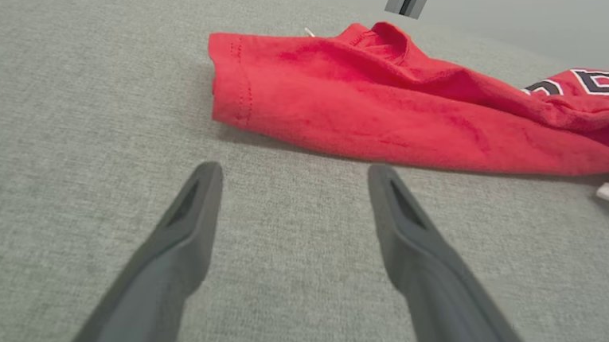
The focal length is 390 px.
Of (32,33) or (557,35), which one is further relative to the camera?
(557,35)

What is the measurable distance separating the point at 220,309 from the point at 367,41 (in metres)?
0.214

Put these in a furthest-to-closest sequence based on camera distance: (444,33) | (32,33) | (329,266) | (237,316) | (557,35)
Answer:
(557,35) → (444,33) → (32,33) → (329,266) → (237,316)

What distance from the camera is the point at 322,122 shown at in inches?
7.62

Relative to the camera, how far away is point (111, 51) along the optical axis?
0.224m

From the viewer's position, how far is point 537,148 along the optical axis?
0.219 metres

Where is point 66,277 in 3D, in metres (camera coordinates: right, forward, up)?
(-0.083, 0.137, -0.037)

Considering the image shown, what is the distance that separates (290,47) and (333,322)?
0.475 feet

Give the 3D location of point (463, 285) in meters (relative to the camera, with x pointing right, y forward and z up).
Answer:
(0.028, 0.070, -0.020)

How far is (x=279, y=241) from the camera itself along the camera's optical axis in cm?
16.5

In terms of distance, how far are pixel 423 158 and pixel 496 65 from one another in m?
0.189

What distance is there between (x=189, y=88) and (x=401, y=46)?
0.148m

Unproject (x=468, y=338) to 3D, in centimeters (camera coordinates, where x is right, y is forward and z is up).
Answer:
(2.6, 6.3, -2.7)

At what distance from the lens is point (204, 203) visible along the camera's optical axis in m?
0.088

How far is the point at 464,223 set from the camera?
0.194 metres

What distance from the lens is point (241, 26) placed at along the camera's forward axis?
0.925 ft

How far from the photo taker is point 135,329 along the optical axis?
64 millimetres

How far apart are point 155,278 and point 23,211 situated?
0.111 metres

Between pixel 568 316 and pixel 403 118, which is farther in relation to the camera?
pixel 403 118

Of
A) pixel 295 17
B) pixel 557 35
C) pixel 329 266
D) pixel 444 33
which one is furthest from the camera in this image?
pixel 557 35

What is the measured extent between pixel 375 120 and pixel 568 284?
0.398 feet

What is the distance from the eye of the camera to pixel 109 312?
65mm

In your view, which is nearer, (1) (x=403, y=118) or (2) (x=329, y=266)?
(2) (x=329, y=266)
